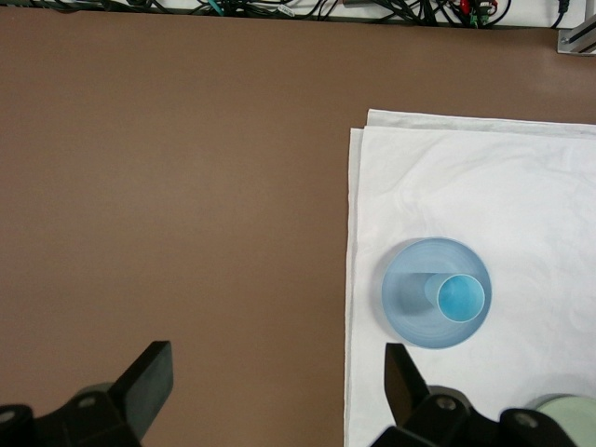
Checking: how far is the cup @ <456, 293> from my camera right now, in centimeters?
61.6 centimeters
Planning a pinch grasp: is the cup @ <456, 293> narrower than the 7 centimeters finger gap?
No
